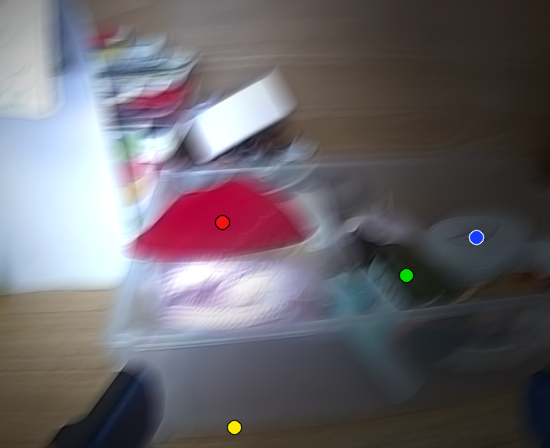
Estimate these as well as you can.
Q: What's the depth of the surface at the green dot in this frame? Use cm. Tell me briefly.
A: About 21.5 cm from the camera.
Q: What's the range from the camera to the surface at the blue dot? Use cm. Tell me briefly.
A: Roughly 24.9 cm from the viewpoint.
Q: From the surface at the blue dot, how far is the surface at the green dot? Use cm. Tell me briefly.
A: Close to 6.4 cm.
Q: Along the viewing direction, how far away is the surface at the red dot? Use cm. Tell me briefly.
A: That's 20.7 cm.
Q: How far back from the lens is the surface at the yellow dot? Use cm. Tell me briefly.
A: About 21.7 cm.
